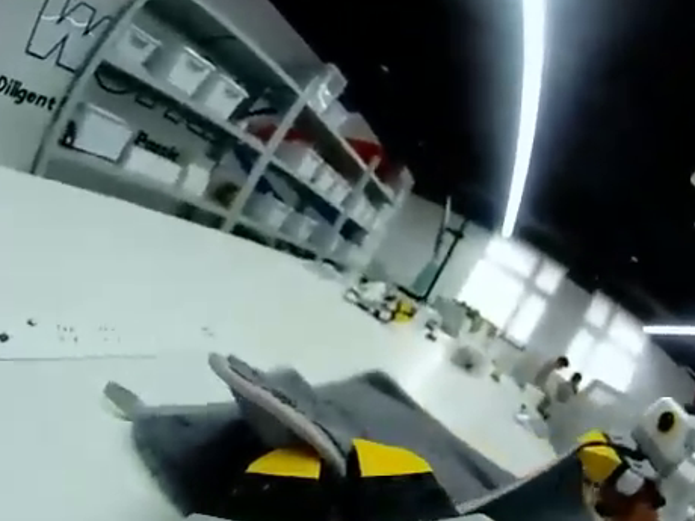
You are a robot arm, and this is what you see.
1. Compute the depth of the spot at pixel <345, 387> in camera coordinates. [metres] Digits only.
0.376
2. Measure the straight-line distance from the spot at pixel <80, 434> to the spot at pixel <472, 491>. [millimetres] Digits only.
370
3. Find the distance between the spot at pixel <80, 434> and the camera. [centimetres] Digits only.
11.4
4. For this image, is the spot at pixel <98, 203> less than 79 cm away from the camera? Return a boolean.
True
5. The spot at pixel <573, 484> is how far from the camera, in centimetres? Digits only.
18.5
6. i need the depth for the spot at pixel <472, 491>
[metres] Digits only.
0.271
